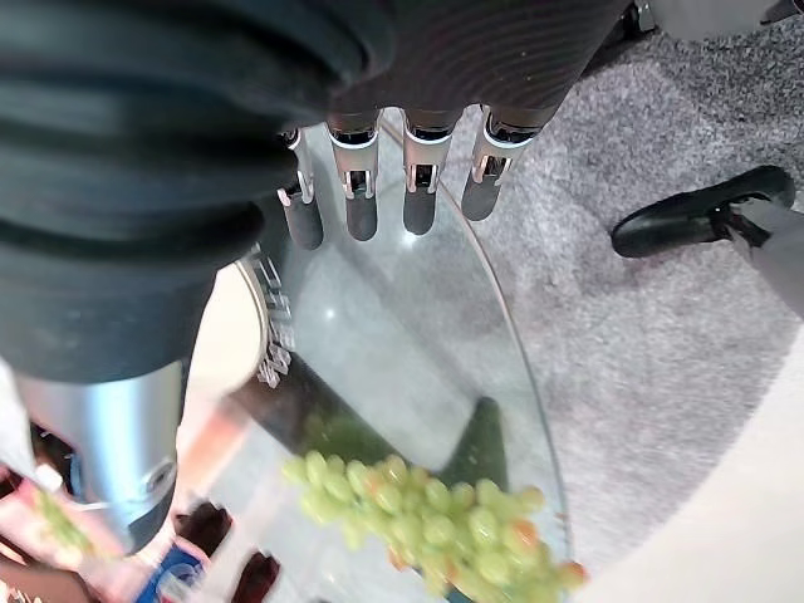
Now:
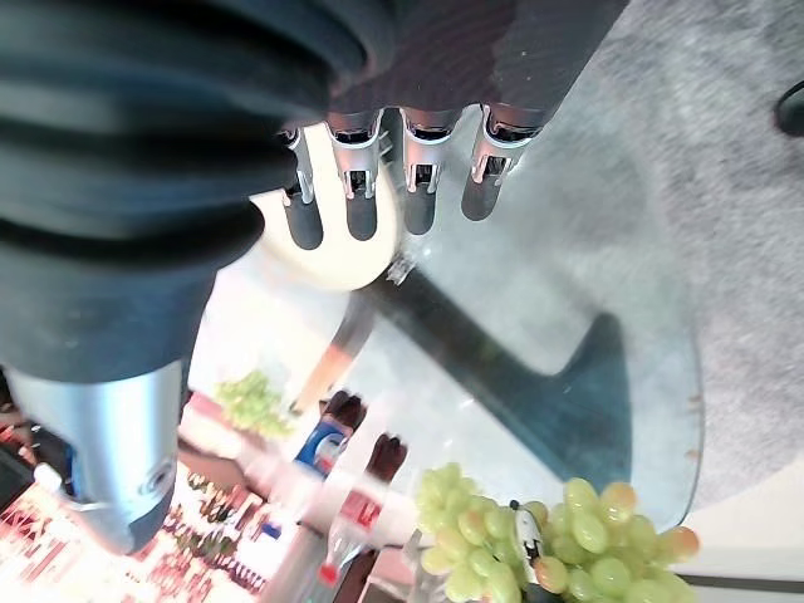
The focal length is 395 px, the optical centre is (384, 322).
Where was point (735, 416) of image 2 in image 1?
[598, 496]
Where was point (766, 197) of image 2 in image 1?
[610, 304]
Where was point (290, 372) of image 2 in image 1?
hidden
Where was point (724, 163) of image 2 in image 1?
[575, 273]
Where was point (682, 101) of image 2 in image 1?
[541, 217]
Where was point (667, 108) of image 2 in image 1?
[530, 222]
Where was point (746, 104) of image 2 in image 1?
[591, 226]
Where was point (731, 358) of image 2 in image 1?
[591, 442]
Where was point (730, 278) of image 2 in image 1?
[585, 370]
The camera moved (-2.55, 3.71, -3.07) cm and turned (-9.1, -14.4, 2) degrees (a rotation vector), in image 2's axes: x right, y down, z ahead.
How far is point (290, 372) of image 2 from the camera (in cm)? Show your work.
Same point in image 1: hidden, so can't triangulate
Depth ≈ 71.4 cm
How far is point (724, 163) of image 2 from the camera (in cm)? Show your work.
Same point in image 1: (575, 273)
Lens distortion: small
With the camera's turn undone = (575, 273) rotated by (9.1, 14.4, -2) degrees = (726, 182)
Disparity in y = 182 - 163 = 19 px
Pixels from centre = 182 - 322 = -140 px
Depth = (focal length * move down - pixels from centre * move ahead) / disparity = (395 * 3.71 - (-140) * (-3.07)) / 19 = (1465.45 - 429.8) / 19 = 1035.65 / 19 = 54.5 cm
